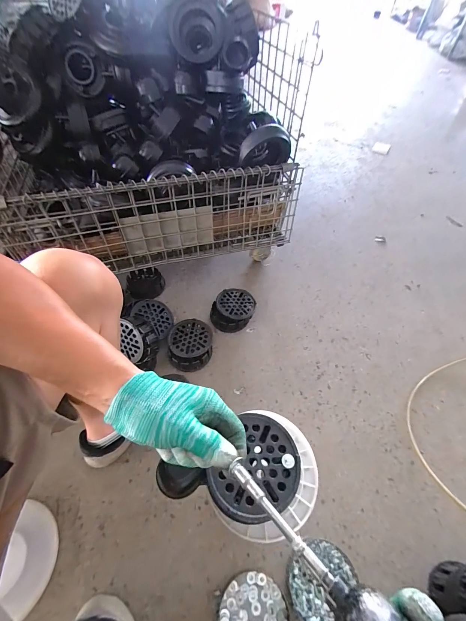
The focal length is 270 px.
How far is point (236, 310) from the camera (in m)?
0.882
